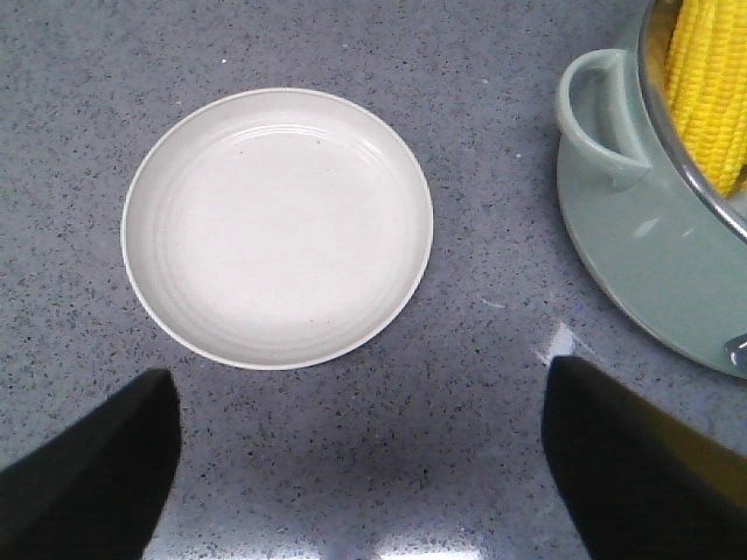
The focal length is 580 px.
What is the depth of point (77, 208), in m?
0.393
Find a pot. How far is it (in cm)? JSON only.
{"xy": [655, 233], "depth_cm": 29.1}
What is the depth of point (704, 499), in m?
0.070
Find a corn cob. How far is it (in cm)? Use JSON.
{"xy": [706, 58], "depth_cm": 28.9}
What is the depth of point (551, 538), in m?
0.326
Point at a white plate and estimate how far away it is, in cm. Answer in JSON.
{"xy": [278, 216], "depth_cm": 38.6}
